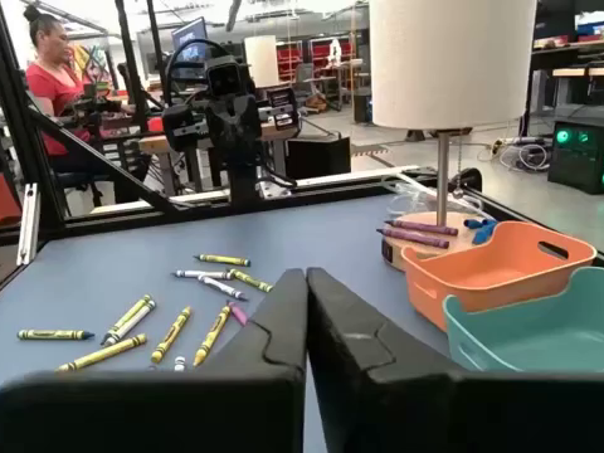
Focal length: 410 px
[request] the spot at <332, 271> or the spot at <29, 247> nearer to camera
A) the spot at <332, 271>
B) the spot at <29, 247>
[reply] A
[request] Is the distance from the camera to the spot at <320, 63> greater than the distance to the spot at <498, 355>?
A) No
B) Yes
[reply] B
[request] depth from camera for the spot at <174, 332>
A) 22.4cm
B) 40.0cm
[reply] B
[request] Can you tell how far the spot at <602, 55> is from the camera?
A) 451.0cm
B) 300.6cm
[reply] A
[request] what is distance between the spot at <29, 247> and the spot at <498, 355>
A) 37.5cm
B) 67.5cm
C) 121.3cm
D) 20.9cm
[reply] B
